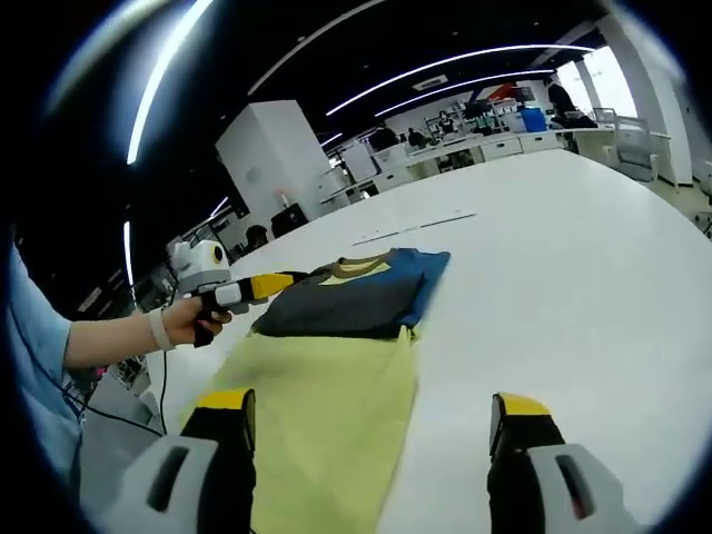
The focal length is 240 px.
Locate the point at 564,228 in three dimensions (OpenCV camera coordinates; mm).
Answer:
(274, -76, 237)

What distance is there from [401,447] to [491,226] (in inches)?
13.41

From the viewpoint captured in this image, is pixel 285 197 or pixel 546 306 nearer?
pixel 546 306

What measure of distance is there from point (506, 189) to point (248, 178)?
302.9 centimetres

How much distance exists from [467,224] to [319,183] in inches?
97.29

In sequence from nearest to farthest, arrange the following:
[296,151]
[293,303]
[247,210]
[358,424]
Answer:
[358,424], [293,303], [296,151], [247,210]

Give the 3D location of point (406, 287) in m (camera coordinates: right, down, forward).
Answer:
(0.046, 0.005, 0.278)

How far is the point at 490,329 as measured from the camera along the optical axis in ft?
0.603

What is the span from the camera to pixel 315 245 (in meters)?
0.738

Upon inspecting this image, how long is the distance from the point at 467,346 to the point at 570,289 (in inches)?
4.74

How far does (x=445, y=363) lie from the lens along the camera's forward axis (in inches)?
7.06

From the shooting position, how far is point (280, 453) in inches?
6.16

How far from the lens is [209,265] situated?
260 mm

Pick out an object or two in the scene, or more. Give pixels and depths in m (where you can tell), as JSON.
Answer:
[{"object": "garment", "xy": [339, 367], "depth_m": 0.226}, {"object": "table", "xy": [579, 267]}]

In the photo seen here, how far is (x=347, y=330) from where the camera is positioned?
266 mm

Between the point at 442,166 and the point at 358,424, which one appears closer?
the point at 358,424

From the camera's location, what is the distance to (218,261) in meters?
0.280

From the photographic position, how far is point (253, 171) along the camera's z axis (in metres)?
2.468
